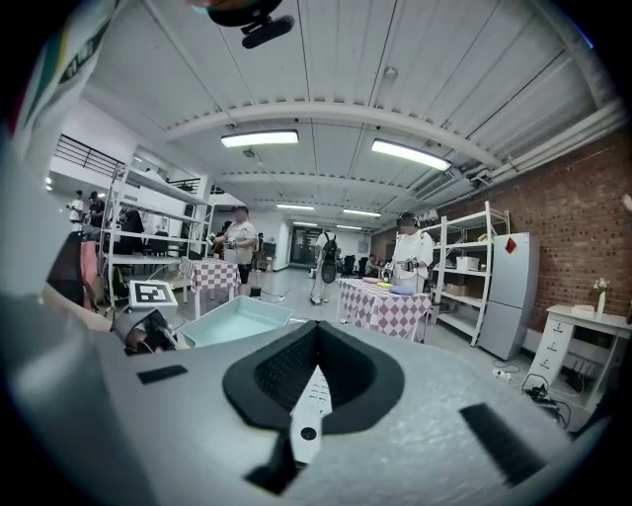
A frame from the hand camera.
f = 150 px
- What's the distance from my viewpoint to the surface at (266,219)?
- About 5.20 m
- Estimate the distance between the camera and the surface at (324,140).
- About 2.20 m
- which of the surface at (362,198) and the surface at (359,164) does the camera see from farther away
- The surface at (362,198)
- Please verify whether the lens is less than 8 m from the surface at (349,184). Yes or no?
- Yes
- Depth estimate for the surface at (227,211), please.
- About 5.11 m
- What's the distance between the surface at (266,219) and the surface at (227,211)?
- About 1.62 m
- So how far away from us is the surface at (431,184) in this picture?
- About 2.49 m
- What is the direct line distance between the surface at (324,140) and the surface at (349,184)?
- About 1.41 m
